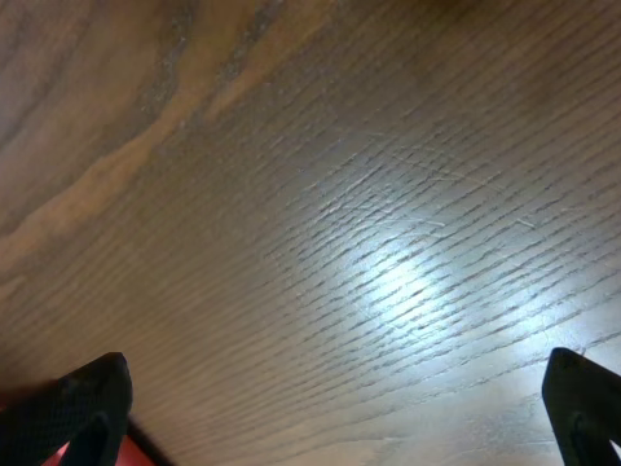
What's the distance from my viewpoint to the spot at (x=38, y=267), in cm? Close to 21.7 centimetres.
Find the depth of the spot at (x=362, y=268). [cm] The camera is 17.5 centimetres from the spot at (x=362, y=268).
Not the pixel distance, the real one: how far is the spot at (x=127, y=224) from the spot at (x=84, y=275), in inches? Straight line: 1.7 inches.
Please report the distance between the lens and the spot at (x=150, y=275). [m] 0.203 metres from the camera.
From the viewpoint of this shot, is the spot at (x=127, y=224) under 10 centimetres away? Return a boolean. false
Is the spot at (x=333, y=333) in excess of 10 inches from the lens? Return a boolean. false
